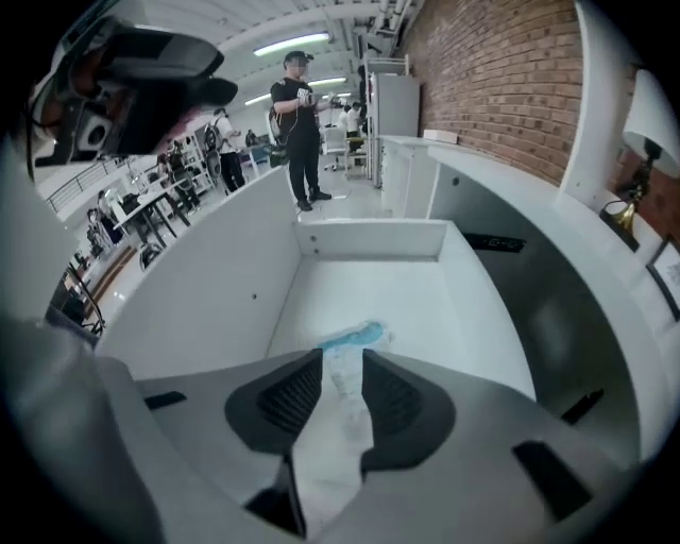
**Question:** Is the spot at pixel <353, 262> nearer the camera than the spot at pixel <199, 242> is?
**Answer:** no

**Question:** What distance separates the spot at pixel <335, 192> from the camera? Answer in a sentence.
**Answer:** The camera sees the spot at pixel <335, 192> at a depth of 226.3 centimetres.

**Question:** Tell me the distance from the camera to the open drawer at <211, 286>. Answer in a sentence.
**Answer:** In camera coordinates, the open drawer at <211, 286> has a depth of 12.5 centimetres.

